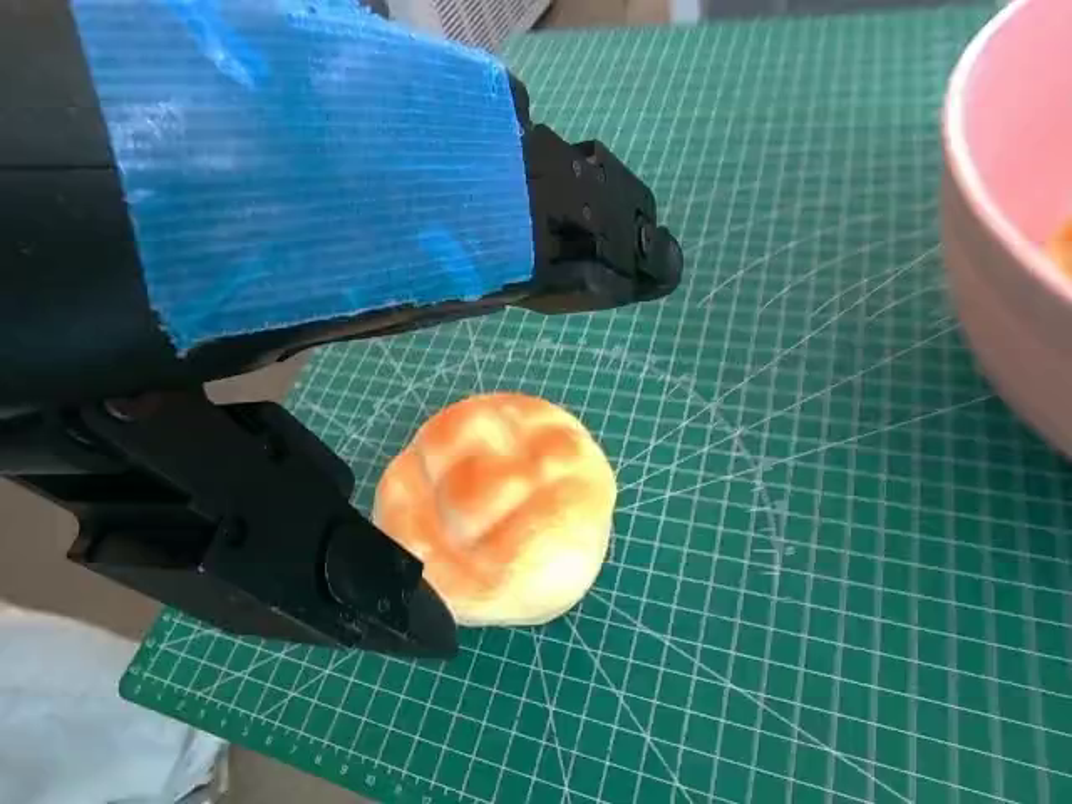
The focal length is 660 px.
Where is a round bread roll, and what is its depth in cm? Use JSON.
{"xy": [496, 508], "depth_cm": 19.0}
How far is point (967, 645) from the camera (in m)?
0.184
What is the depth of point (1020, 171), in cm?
21.0
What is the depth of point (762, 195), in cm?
30.3
